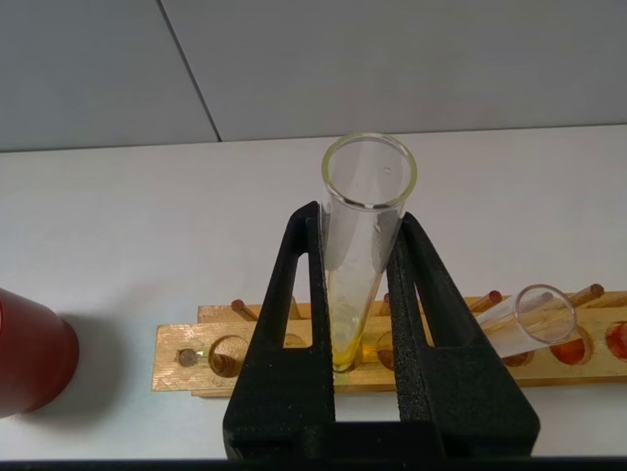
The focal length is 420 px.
<question>How far back from the lens is the point at (146, 220)? Use a full sentence.</question>
<answer>The depth at the point at (146, 220) is 366 millimetres.</answer>
<question>Pick the farther one: the point at (353, 103) or the point at (600, 295). Use a full sentence.</question>
<answer>Of the point at (353, 103) and the point at (600, 295), the more remote from the camera is the point at (353, 103).</answer>
<question>In terms of depth, which comes first from the camera: the point at (518, 436) or the wooden rack at (185, 339)? Use a full sentence.</question>
<answer>Of the point at (518, 436) and the wooden rack at (185, 339), the one in front from the camera's view is the point at (518, 436).</answer>
